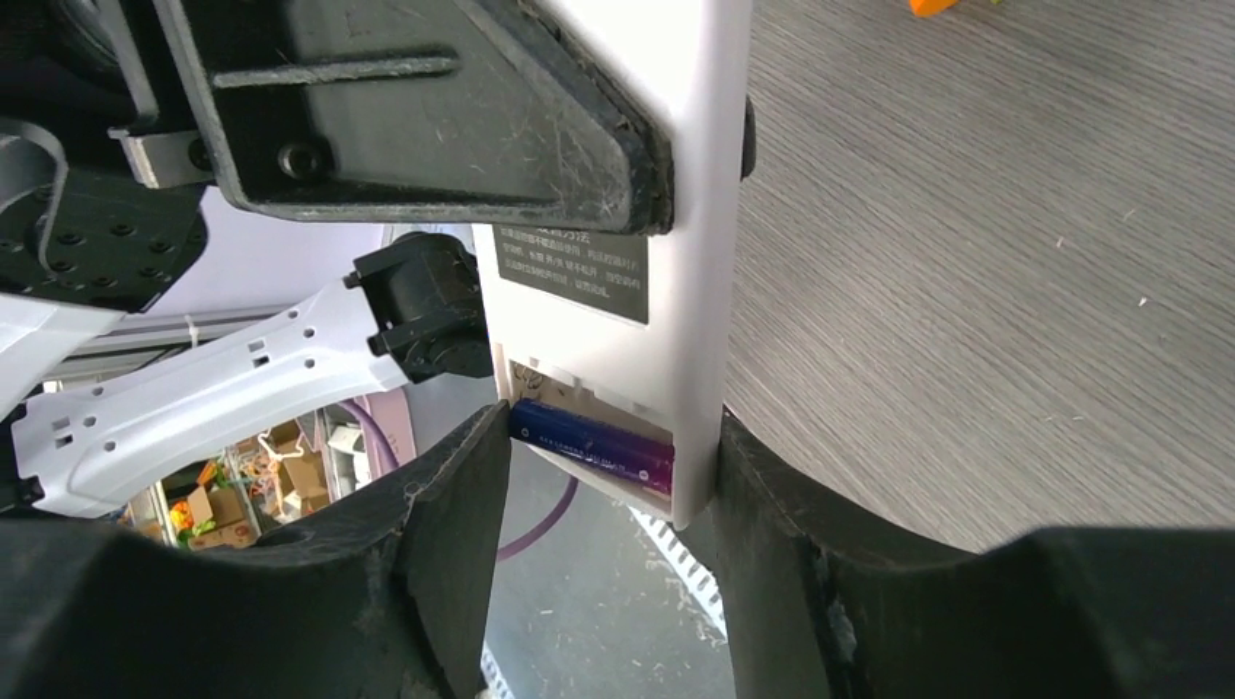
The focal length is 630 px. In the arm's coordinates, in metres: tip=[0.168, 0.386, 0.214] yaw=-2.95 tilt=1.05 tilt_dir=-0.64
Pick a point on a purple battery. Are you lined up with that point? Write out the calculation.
Purple battery: pixel (632, 457)
Going straight down, the gripper lands at: (954, 339)
Offset right in the picture ≈ 0.028 m, ignoring height (the point only appears left of the landing spot because of the viewpoint)
Offset up in the picture ≈ 0.004 m
Picture right, in the arm's axes = (cos(yaw), sin(yaw)) = (cos(-2.95), sin(-2.95)) = (-0.982, -0.190)
Picture up, in the arm's axes = (-sin(yaw), cos(yaw)) = (0.190, -0.982)
Move = offset right * picture right + offset up * picture up = 0.028 * (-0.982, -0.190) + 0.004 * (0.190, -0.982) = (-0.027, -0.009) m
Goal = tip + move = (0.168, 0.386) + (-0.027, -0.009) = (0.141, 0.377) m
Length of the move = sqrt((-0.027)^2 + (-0.009)^2) = 0.028 m
Lined up (within 0.02 m)? 0.028 >= 0.02, so no
